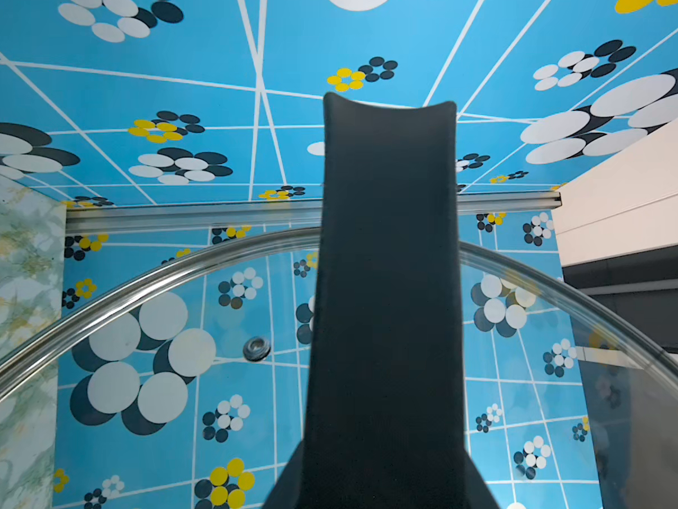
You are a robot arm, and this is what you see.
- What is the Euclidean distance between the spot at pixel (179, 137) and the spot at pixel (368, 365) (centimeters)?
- roughly 45.2 centimeters
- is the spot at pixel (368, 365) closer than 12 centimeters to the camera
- yes
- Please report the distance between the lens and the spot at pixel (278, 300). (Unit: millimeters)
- About 717 millimeters.
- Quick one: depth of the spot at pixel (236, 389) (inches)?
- About 27.2 inches.
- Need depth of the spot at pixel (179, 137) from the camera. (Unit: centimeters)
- The spot at pixel (179, 137) sits about 46.1 centimeters away.
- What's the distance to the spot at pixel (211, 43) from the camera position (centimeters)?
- 31.4 centimeters, roughly.
